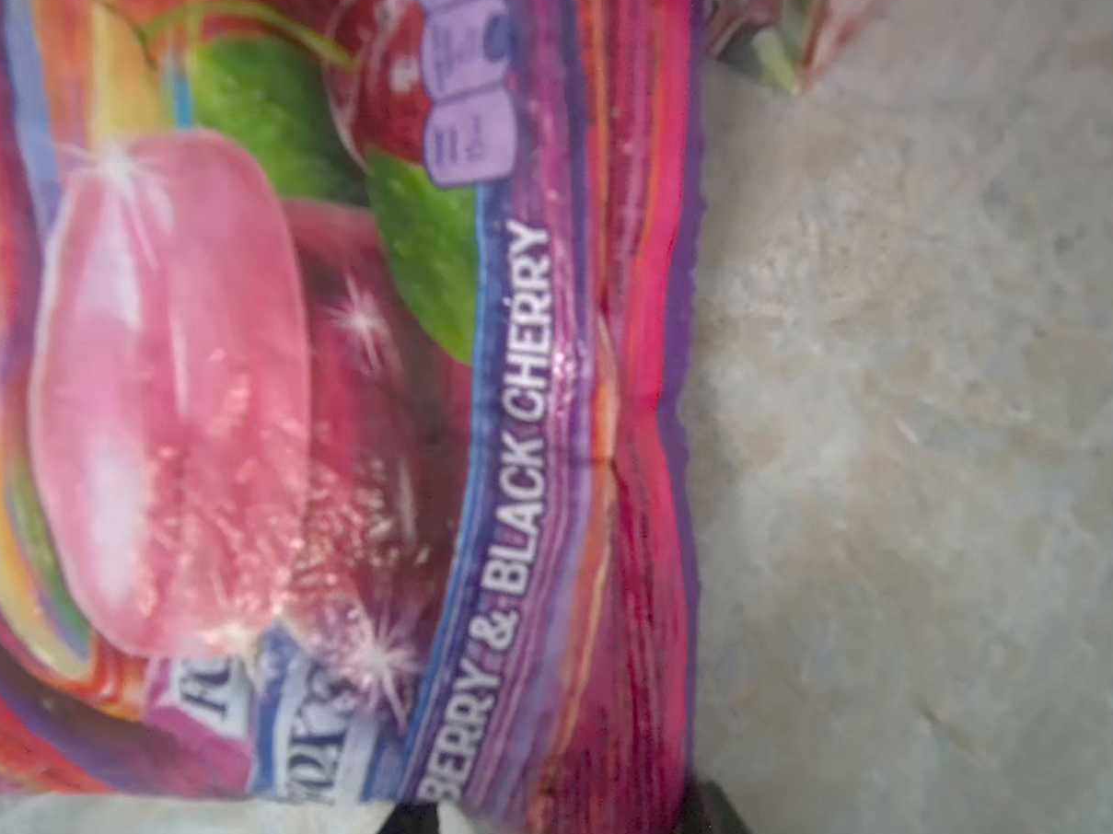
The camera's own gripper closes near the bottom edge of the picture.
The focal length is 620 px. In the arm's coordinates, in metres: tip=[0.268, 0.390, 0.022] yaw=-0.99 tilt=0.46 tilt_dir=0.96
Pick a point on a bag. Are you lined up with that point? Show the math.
Bag: pixel (214, 217)
Spot straight below the gripper: (564, 792)
Error right in the picture ≈ -0.031 m
Error up in the picture ≈ 0.077 m
Picture right, in the arm's axes = (cos(yaw), sin(yaw)) = (cos(-0.99), sin(-0.99)) = (0.549, -0.836)
Picture up, in the arm's axes = (-sin(yaw), cos(yaw)) = (0.836, 0.549)
Move = error right × picture right + error up × picture up = -0.031 × (0.549, -0.836) + 0.077 × (0.836, 0.549) = (0.047, 0.068) m
New position = tip + move = (0.268, 0.390) + (0.047, 0.068) = (0.315, 0.458) m
Distance to move = √(0.047² + 0.068²) = 0.083 m
Lined up (within 0.02 m)? 0.083 ≥ 0.02, so no
